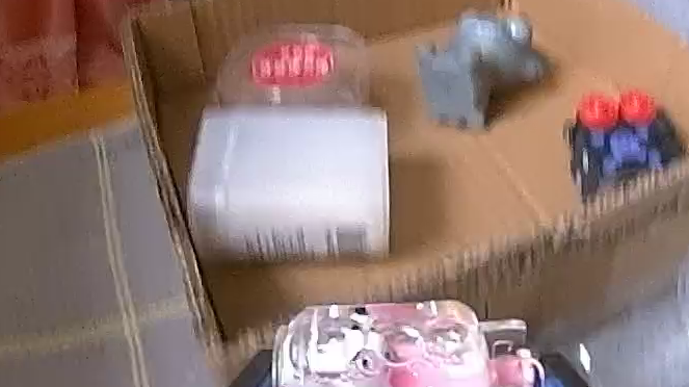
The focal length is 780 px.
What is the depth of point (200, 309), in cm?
24.1
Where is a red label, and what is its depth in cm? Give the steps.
Pixel: (286, 60)
Opposite edges: (249, 65), (334, 65)
Size in pixels = 334 - 249 = 85 px
Actual size ≈ 4.3 cm
Distance = focal length * actual size / size in pixels = 780 * 4.3 / 85 = 39.5 cm
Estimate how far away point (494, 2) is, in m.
0.498
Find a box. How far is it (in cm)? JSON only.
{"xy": [517, 254], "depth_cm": 26.0}
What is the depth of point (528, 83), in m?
0.429
